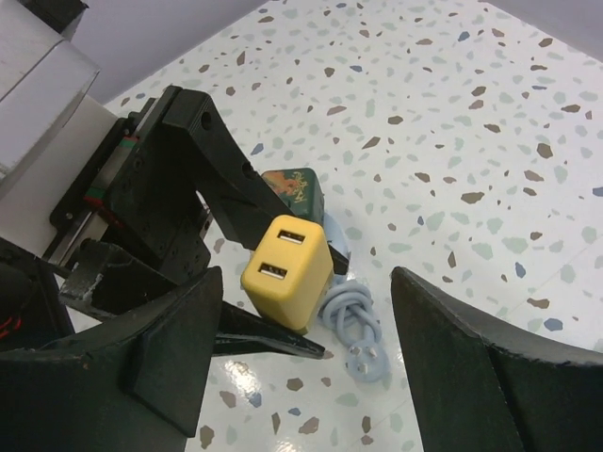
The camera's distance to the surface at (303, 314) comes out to 16.5 cm.
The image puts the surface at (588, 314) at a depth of 33.8 cm.
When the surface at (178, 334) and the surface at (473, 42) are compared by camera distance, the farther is the surface at (473, 42).
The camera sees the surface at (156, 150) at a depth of 14.6 cm.
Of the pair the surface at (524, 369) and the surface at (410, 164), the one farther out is the surface at (410, 164).
